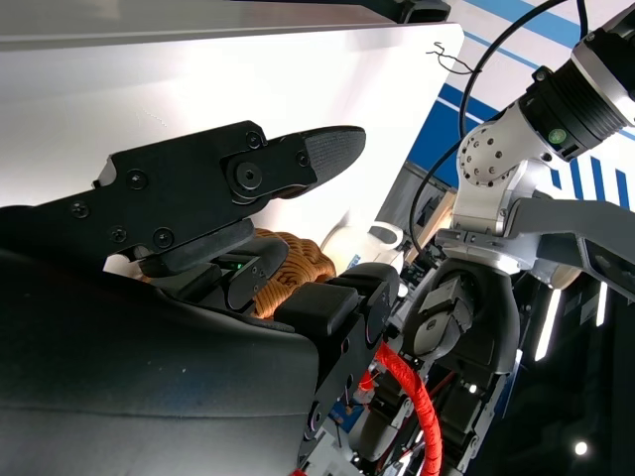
Pixel (509, 120) appears at a camera distance of thirty centimetres.
Ranking pixel (577, 135) and pixel (598, 388) by depth, the farther comes out as pixel (598, 388).
The camera's distance to pixel (501, 20) comes out to one hundred two centimetres.
The scene depth at pixel (527, 112) is twenty-nine centimetres.
From the lens, pixel (516, 238) is about thirty centimetres away.
Seen from the camera, pixel (381, 91) lies at a depth of forty-three centimetres.
